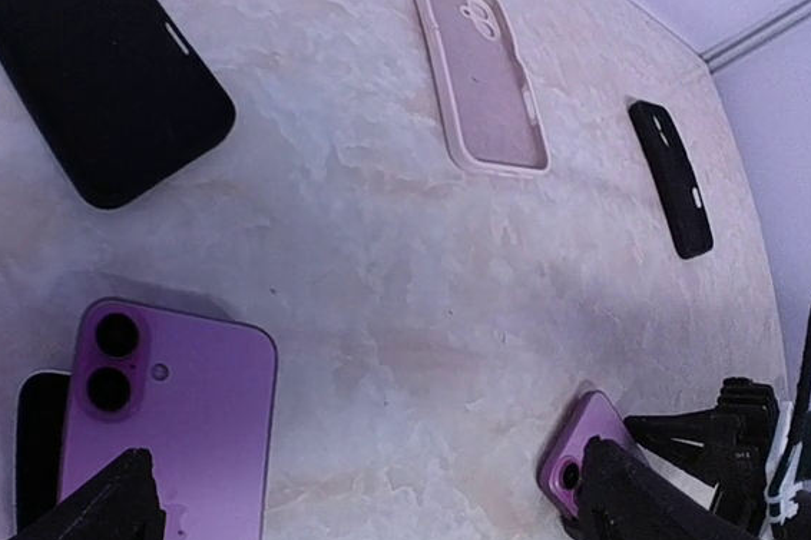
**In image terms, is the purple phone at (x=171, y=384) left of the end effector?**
Yes

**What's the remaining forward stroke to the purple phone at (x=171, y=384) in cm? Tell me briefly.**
Approx. 5.4 cm.

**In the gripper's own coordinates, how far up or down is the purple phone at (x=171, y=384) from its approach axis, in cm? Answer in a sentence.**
In gripper coordinates, the vertical correction needed to align with the purple phone at (x=171, y=384) is 2.7 cm down.

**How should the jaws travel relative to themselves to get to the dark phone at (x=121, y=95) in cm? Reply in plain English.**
Should be 10.2 cm to the left, 5.3 cm up and 13.4 cm forward.

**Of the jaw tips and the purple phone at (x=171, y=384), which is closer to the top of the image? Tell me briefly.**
The purple phone at (x=171, y=384) is closer to the top edge than the jaw tips.

